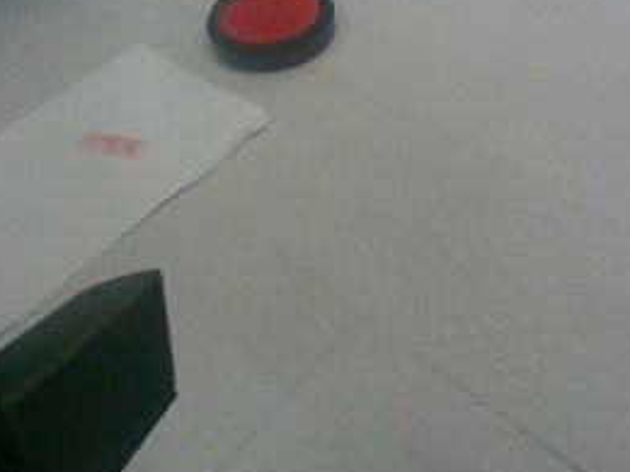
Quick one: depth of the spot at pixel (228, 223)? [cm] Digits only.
23.0
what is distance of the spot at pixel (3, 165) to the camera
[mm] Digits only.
272
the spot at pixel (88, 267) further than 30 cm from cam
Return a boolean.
false
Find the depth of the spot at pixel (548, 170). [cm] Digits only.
21.8
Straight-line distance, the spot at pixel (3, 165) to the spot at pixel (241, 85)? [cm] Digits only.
11.9
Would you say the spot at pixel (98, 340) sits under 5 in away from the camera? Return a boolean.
true
